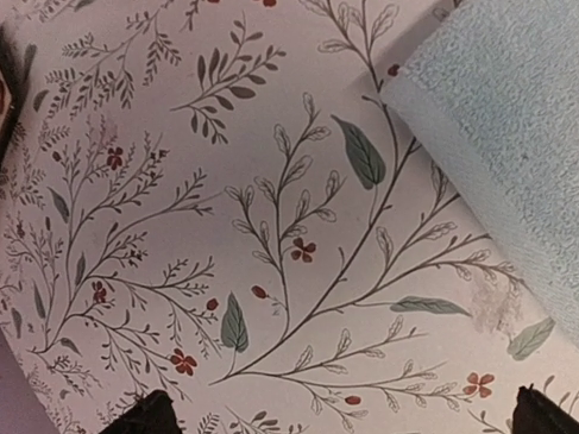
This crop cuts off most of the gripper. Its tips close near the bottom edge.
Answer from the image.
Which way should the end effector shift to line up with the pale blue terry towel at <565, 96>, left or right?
right
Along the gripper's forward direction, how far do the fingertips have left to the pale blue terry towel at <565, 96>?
~8.2 cm
